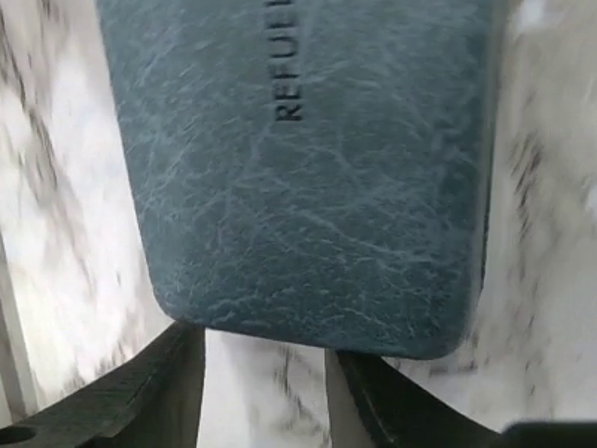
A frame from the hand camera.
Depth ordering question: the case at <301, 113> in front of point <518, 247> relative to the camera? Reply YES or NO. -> YES
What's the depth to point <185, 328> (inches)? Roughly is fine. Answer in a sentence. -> Point <185, 328> appears at a camera distance of 5 in.
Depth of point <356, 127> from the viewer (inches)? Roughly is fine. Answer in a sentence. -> Relative to the camera, point <356, 127> sits at a depth of 4 in.
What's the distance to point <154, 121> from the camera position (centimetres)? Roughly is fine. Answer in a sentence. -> The distance from the camera to point <154, 121> is 10 cm.
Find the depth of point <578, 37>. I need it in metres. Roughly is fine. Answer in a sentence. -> Measured from the camera, point <578, 37> is 0.11 m away.
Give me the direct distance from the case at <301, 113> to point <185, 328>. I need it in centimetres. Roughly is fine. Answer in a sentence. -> The case at <301, 113> and point <185, 328> are 6 cm apart.
